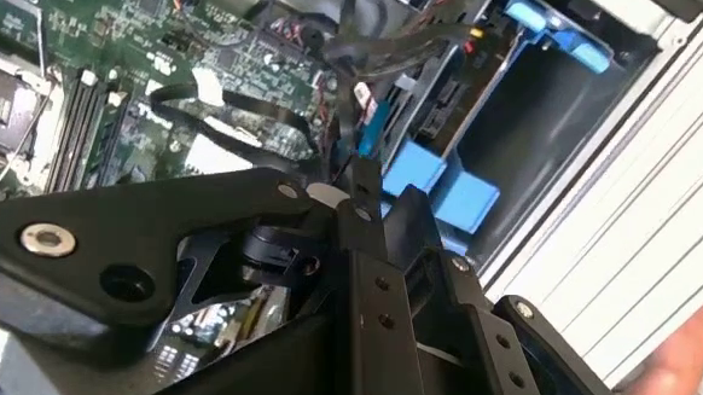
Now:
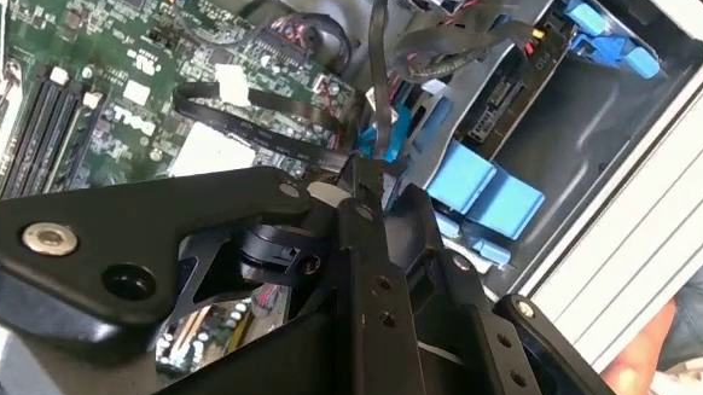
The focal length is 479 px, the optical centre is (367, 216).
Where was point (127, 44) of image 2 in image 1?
[146, 47]
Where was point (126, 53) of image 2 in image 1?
[145, 56]
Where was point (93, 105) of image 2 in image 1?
[117, 103]
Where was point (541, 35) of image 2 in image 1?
[480, 34]
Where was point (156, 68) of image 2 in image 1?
[172, 68]
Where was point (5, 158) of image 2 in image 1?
[52, 149]
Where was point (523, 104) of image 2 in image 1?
[472, 101]
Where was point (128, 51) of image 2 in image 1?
[147, 54]
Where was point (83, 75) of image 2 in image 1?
[110, 76]
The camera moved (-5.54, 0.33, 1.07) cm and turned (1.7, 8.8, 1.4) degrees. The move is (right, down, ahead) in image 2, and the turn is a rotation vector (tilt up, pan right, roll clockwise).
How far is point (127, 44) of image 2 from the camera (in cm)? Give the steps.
In image 1: (146, 47)
Lens distortion: small
With the camera's turn undone = (146, 47) rotated by (-1.7, -8.8, -1.4) degrees = (48, 55)
Disparity in x = 48 - 127 = -79 px
Pixels from centre = 48 - 367 = -319 px
Depth = (focal length · move right - pixels from centre · move ahead) / disparity = (479 · (-5.54) - (-319) · 1.07) / (-79) = (-2653.66 - (-341.33)) / (-79) = -2312.33 / (-79) = 29.3 cm
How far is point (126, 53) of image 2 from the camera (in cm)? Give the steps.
In image 1: (145, 56)
Lens distortion: small
With the camera's turn undone = (145, 56) rotated by (-1.7, -8.8, -1.4) degrees = (47, 65)
Disparity in x = 47 - 126 = -79 px
Pixels from centre = 47 - 367 = -320 px
Depth = (focal length · move right - pixels from centre · move ahead) / disparity = (479 · (-5.54) - (-320) · 1.07) / (-79) = (-2653.66 - (-342.4)) / (-79) = -2311.26 / (-79) = 29.3 cm
